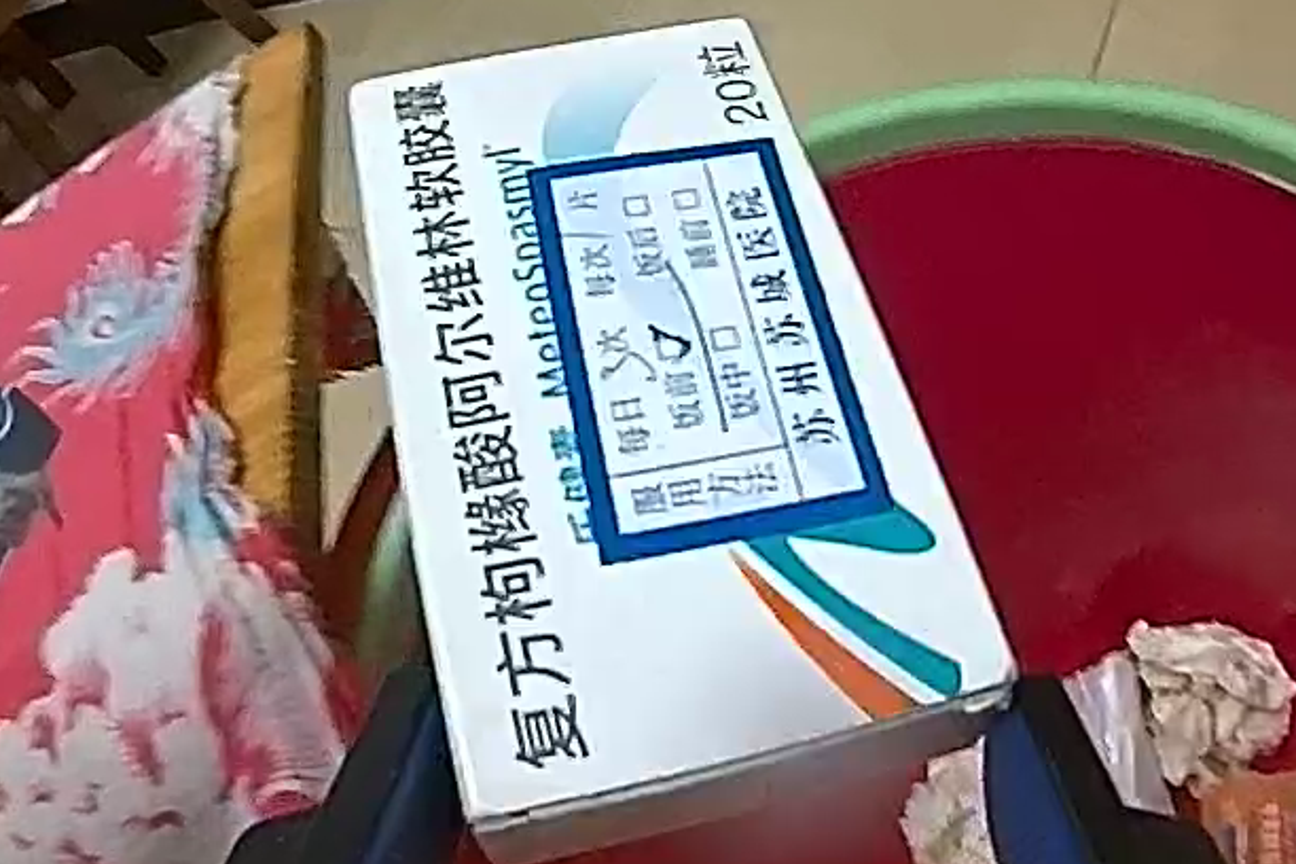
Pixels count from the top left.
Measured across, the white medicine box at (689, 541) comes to 5 centimeters.
